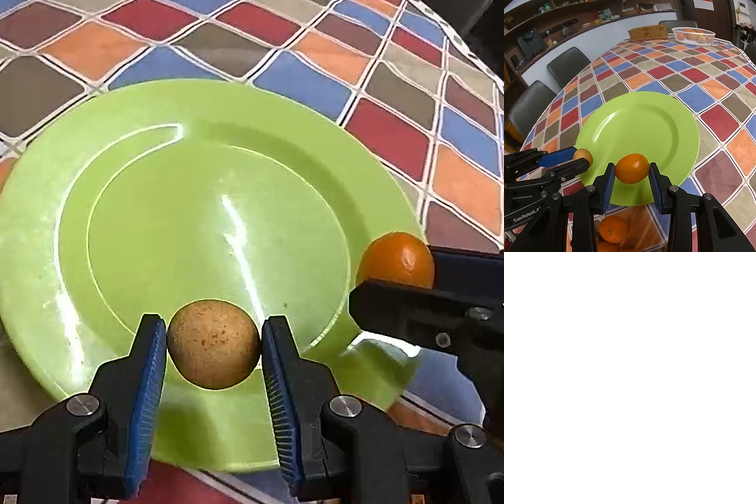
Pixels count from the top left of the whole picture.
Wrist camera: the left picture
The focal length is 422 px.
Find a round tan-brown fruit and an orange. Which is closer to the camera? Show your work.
Round tan-brown fruit: pixel (213, 343), depth ≈ 11.3 cm
Orange: pixel (397, 257), depth ≈ 14.0 cm
Comparison: 11.3 < 14.0
Closer to the camera: round tan-brown fruit
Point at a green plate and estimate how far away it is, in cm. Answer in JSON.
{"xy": [151, 181], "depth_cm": 21.9}
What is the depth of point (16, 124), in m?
0.236
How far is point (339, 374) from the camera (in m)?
0.165
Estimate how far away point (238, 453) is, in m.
0.135
